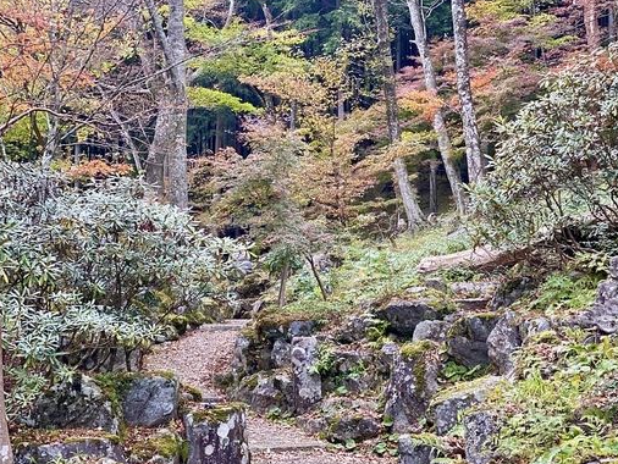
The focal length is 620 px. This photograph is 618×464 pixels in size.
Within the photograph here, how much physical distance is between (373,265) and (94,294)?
22.9 feet

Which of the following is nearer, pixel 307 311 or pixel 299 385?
pixel 299 385

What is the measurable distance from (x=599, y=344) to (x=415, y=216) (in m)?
12.3

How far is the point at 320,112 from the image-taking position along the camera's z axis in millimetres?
18521

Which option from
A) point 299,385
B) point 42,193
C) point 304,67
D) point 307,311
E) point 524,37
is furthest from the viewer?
point 304,67

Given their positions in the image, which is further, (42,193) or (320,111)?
(320,111)

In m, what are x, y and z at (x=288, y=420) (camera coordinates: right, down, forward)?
(-0.27, 2.58, 8.58)

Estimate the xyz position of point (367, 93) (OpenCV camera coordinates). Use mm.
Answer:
(1842, -4392, 19609)

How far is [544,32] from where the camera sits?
52.6 ft

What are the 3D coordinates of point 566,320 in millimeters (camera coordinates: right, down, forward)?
(2392, 824, 5698)

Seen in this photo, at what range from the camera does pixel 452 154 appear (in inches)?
643

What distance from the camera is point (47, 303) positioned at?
5.40 m

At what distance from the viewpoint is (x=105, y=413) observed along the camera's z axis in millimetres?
5534

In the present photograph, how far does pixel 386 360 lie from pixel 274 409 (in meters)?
1.83

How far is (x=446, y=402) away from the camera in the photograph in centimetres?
558

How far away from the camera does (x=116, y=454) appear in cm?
503

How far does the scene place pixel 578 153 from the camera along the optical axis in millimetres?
6557

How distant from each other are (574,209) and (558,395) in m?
4.32

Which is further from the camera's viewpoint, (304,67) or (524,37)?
(304,67)

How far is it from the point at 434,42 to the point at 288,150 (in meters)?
12.1

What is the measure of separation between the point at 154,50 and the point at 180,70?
42.1 inches

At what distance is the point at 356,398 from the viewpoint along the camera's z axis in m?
8.21

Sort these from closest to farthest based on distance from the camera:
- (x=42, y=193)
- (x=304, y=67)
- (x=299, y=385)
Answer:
(x=42, y=193), (x=299, y=385), (x=304, y=67)
